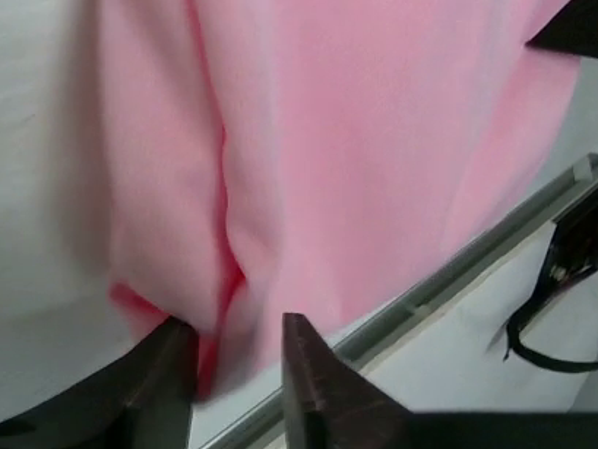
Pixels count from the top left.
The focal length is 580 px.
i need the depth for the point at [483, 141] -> about 25.2 cm
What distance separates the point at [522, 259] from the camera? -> about 40.1 cm
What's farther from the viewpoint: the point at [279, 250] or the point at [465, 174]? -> the point at [465, 174]
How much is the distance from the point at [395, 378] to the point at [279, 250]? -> about 20.8 cm
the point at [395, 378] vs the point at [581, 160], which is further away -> the point at [581, 160]
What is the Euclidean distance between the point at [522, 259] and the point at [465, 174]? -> about 18.1 cm
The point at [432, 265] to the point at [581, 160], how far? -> about 22.5 cm
